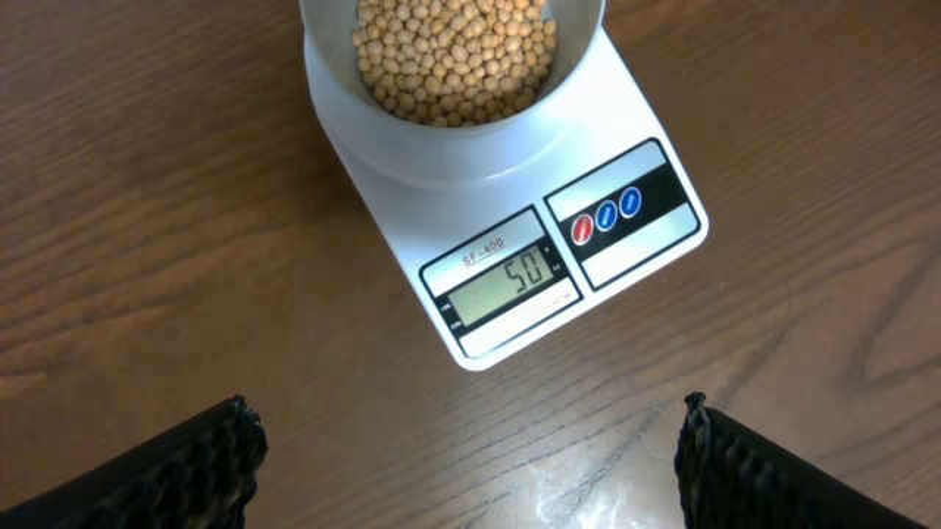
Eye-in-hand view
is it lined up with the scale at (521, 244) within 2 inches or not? Yes.
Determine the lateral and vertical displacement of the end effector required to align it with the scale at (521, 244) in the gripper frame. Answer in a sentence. The alignment correction needed for the scale at (521, 244) in the gripper's frame is 0.9 inches to the right and 1.0 inches down.
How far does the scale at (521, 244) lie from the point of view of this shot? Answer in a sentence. The camera is 9.6 inches from the scale at (521, 244).
